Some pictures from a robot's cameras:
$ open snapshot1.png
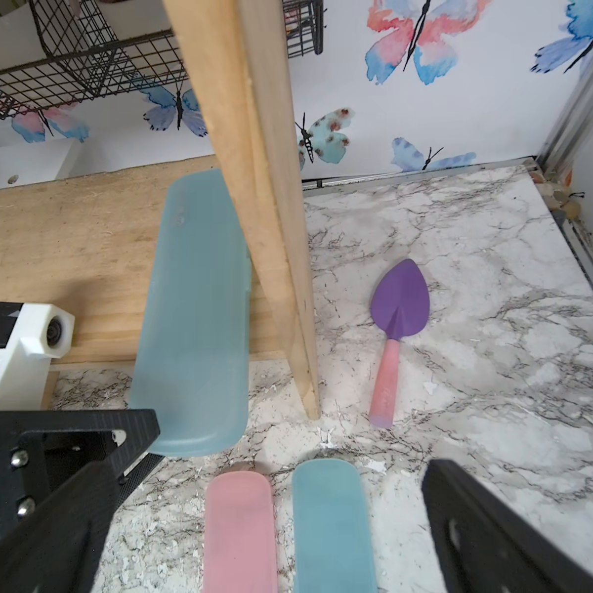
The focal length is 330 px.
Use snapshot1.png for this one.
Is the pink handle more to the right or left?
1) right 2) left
1) right
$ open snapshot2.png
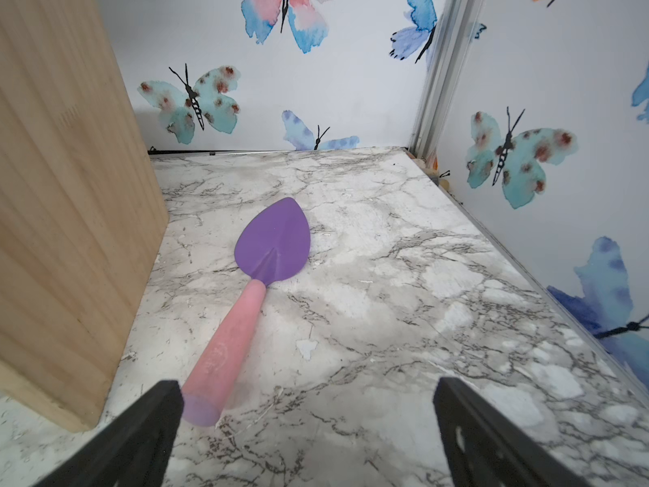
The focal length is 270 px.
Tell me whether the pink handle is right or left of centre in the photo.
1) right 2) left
2) left
